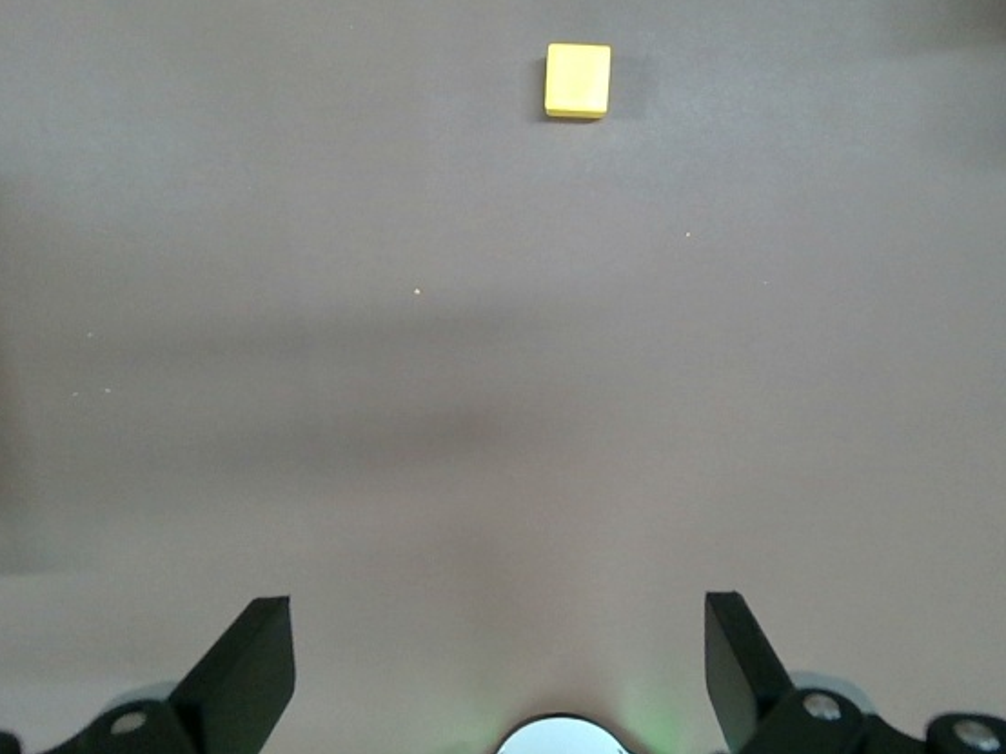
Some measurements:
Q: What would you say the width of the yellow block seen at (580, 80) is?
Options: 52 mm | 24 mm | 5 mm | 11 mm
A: 52 mm
